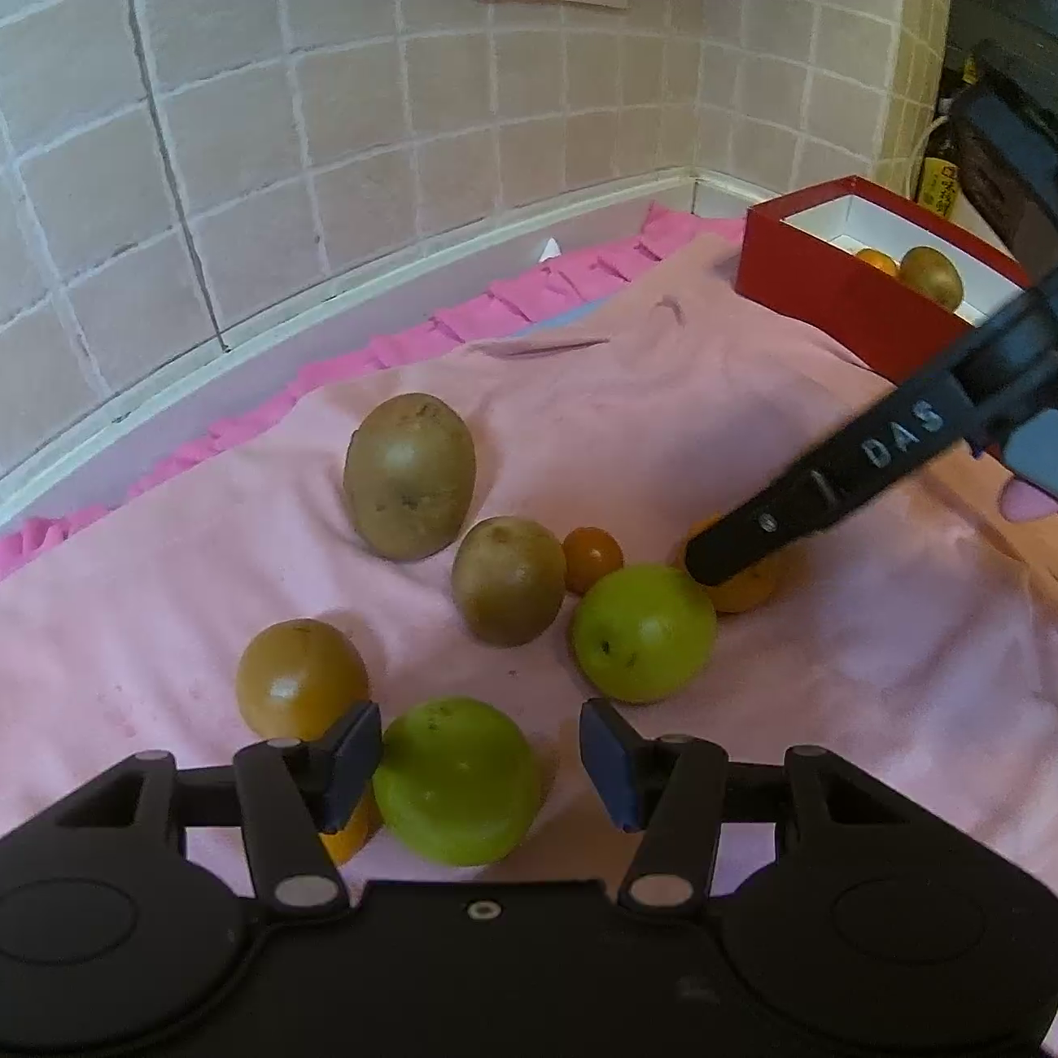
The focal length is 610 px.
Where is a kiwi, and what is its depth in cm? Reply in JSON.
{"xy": [409, 461], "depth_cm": 20.8}
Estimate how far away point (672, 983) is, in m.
0.046
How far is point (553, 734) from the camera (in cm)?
19.7
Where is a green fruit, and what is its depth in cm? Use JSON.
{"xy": [455, 784], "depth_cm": 14.6}
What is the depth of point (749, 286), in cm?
36.2
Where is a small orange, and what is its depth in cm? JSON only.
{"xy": [591, 548], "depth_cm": 22.3}
